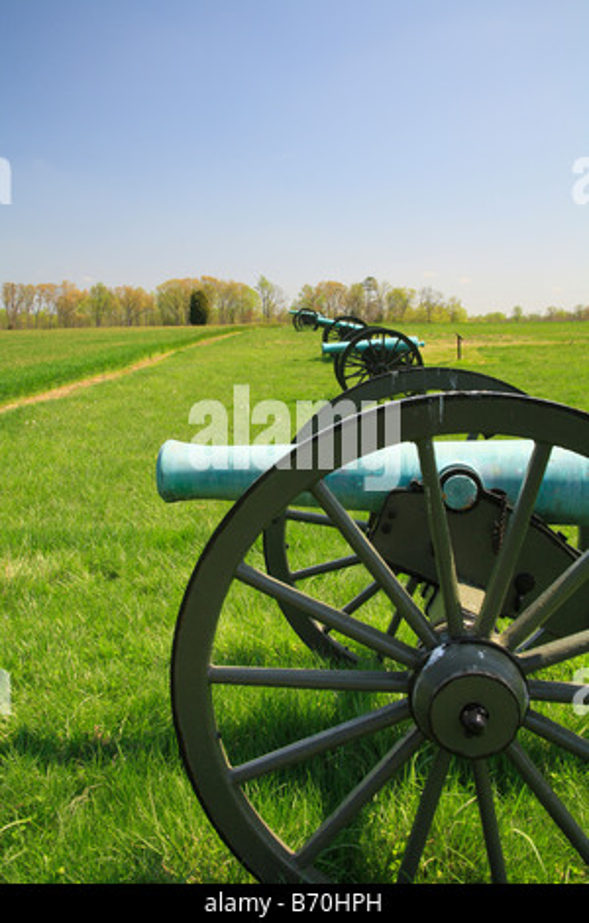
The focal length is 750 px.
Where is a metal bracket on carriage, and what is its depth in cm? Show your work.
Pixel: (472, 548)
Edge pixels: (381, 509), (578, 596)
Size in the image = √((578 − 381)² + (596 − 509)²) = 215 px
Real size ≈ 67.2 cm
Distance from the camera = focal length × real size ÷ size in the image = 750 × 67.2 ÷ 215 = 234.4 cm
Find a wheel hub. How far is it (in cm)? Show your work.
Pixel: (470, 698)
Edge pixels: (440, 645), (499, 751)
Size in the image = √((499 − 440)² + (751 − 645)²) = 121 px
Real size ≈ 32.1 cm
Distance from the camera = focal length × real size ÷ size in the image = 750 × 32.1 ÷ 121 = 199.0 cm
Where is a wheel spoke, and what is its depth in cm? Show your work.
Pixel: (309, 678)
Edge pixels: (209, 674), (407, 682)
Size in the image = √((407 − 209)² + (682 − 674)²) = 198 px
Real size ≈ 54.0 cm
Distance from the camera = focal length × real size ÷ size in the image = 750 × 54.0 ÷ 198 = 204.5 cm
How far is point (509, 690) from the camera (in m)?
1.963
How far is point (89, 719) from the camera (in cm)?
296.3
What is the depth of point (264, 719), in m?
2.877
